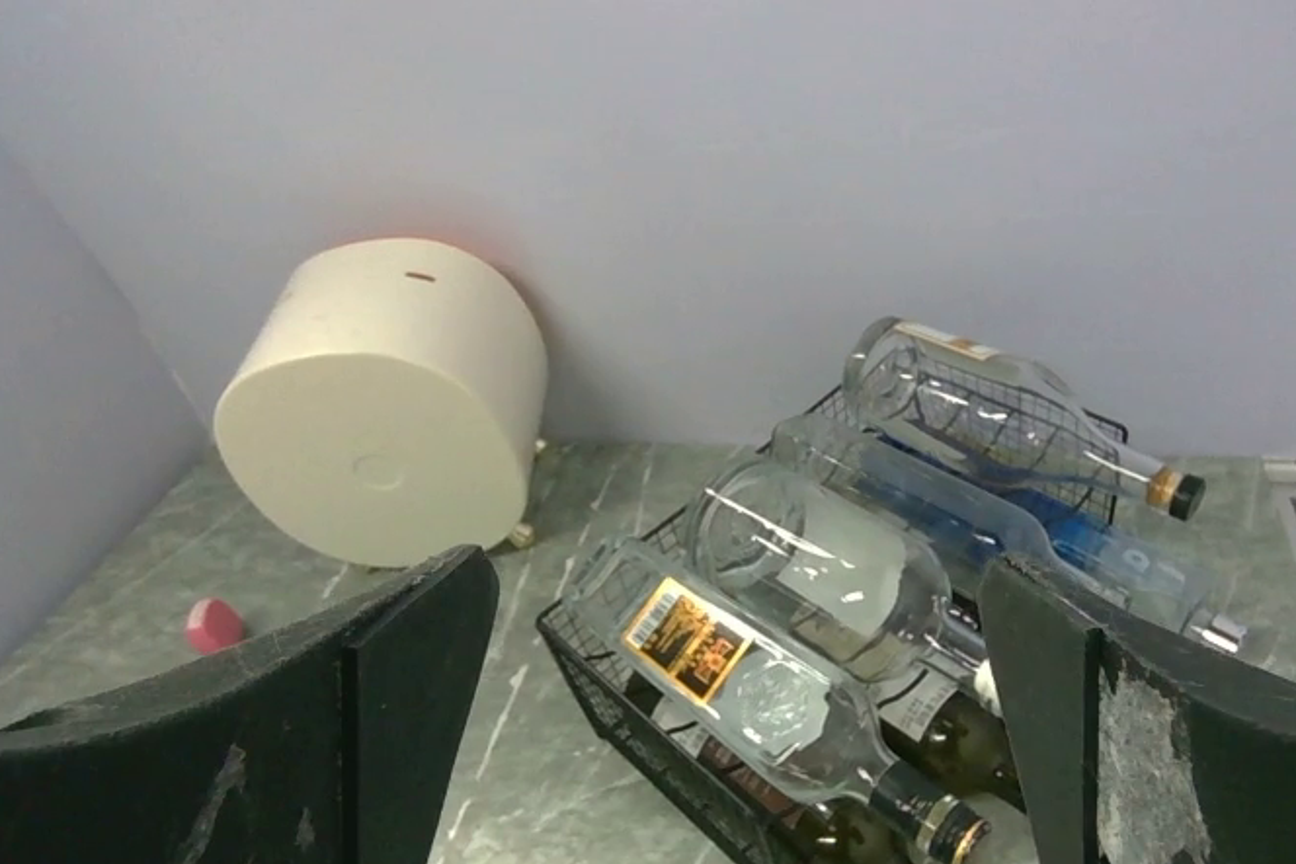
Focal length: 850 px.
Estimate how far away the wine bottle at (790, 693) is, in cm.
42.2
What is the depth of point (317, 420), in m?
0.64
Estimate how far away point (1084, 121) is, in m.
0.59
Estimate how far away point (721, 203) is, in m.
0.69
